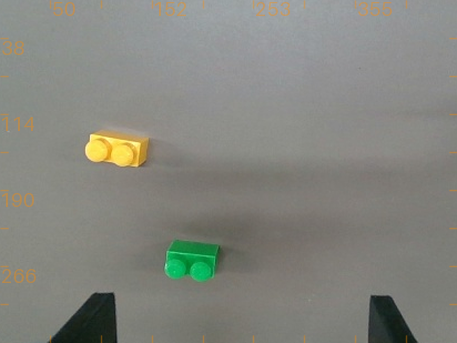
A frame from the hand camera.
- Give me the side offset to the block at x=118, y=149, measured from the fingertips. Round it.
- Something like 17 centimeters left.
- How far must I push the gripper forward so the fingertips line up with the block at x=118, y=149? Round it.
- 35 centimeters forward.
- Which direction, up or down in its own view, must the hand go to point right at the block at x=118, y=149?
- Up, in the image.
